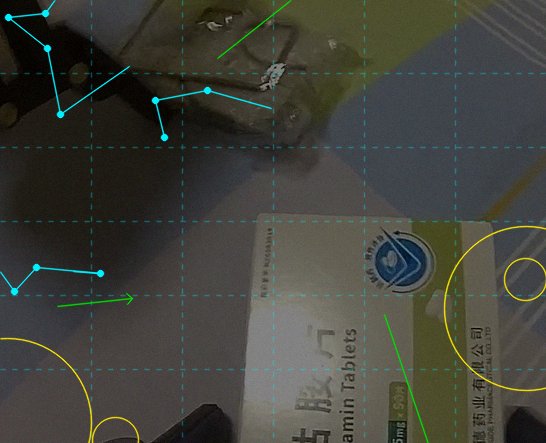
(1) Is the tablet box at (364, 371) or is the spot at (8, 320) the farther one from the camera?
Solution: That would be the spot at (8, 320).
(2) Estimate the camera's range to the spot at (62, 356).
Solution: Roughly 16.4 cm from the viewpoint.
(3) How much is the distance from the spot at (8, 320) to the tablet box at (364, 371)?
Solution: Somewhere around 12.4 cm.
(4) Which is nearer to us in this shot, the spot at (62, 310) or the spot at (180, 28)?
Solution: The spot at (62, 310) is closest.
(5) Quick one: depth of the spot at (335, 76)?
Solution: The depth is 20.1 cm.
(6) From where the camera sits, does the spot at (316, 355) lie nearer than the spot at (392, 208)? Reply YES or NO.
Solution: YES
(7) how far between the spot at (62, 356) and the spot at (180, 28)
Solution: Looks like 12.6 cm.
